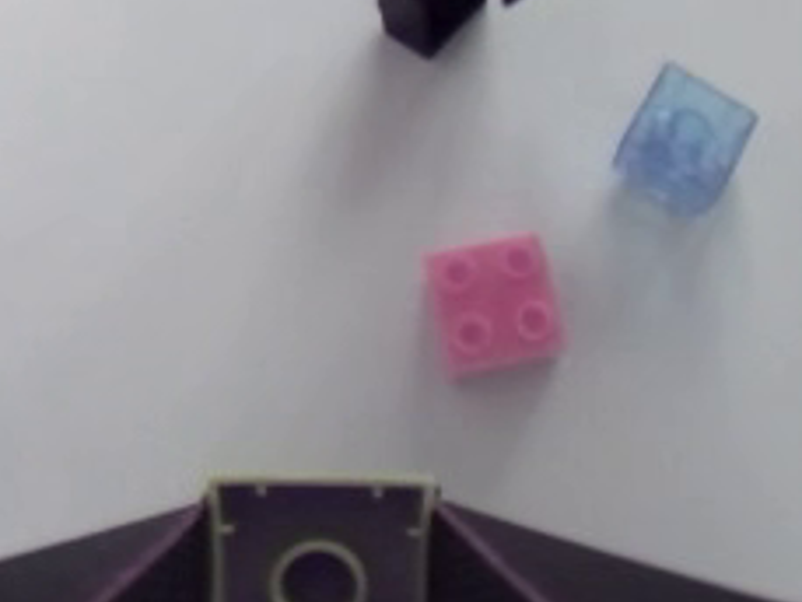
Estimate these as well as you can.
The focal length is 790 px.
A pointer held at the blue brick at (x=684, y=134) should indicate the pink brick at (x=492, y=302). Which way in the image does it aim horizontally, left or right? Left.
In the picture, is moving to the blue brick at (x=684, y=134) from the centre a move towards or away from the left edge? Away from.
